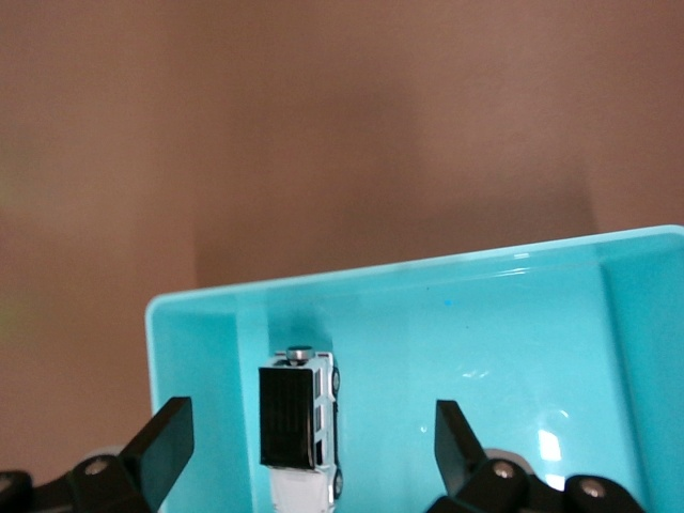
What's the sideways correction so the jaws line up with the glossy cyan plastic bin at (554, 339)?
(A) 16.6 cm left (B) 16.6 cm right

B

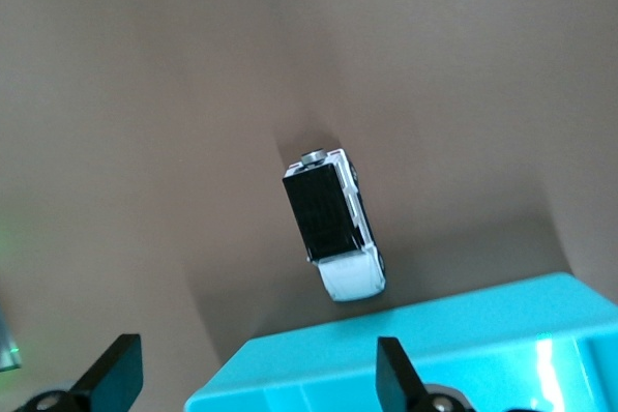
What's the sideways correction so the jaws line up with the glossy cyan plastic bin at (531, 343)?
(A) 15.6 cm right (B) 15.6 cm left

A

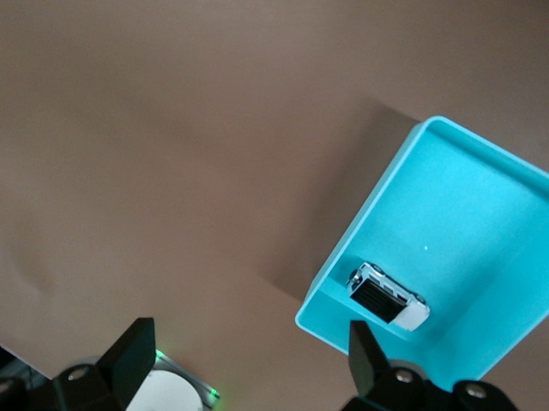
What's the sideways correction so the jaws line up with the glossy cyan plastic bin at (452, 220)?
(A) 26.6 cm right (B) 26.6 cm left

A

